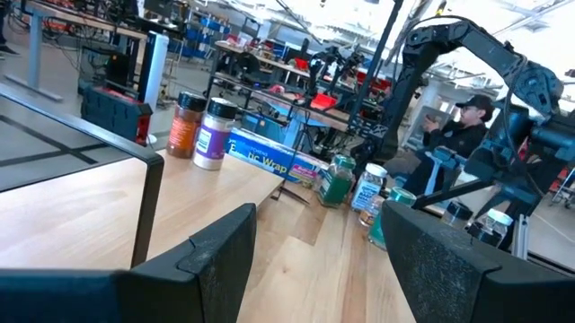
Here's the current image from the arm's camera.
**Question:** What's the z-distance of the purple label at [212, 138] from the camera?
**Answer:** about 455 millimeters

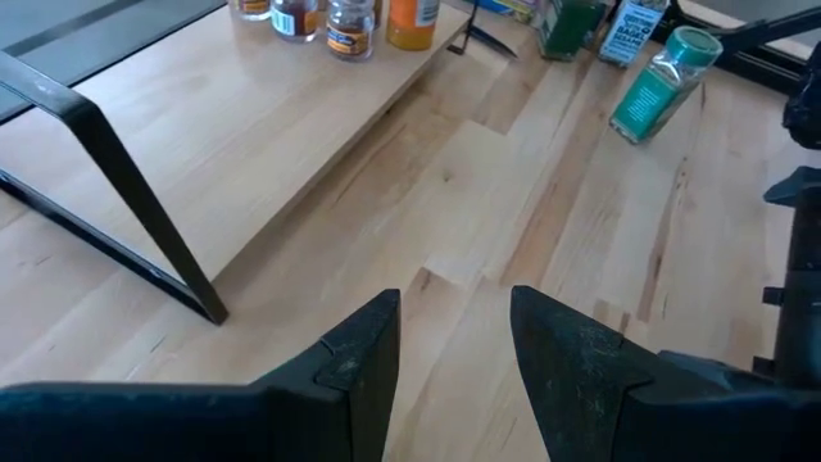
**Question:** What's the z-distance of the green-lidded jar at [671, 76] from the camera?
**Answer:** about 386 millimeters

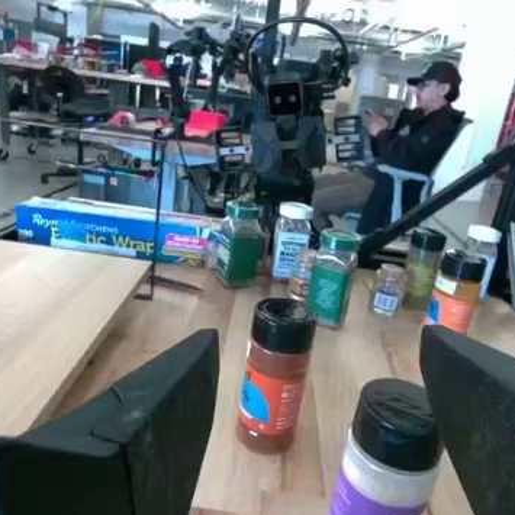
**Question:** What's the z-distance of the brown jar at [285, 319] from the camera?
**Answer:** about 307 millimeters

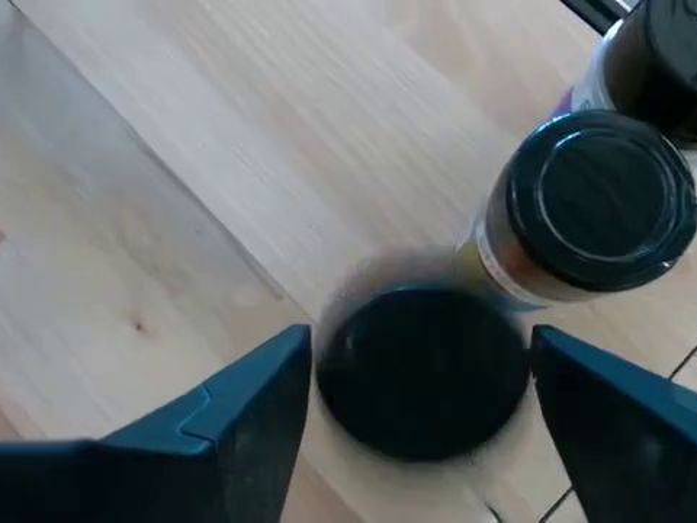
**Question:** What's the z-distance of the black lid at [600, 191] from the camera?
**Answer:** about 106 millimeters

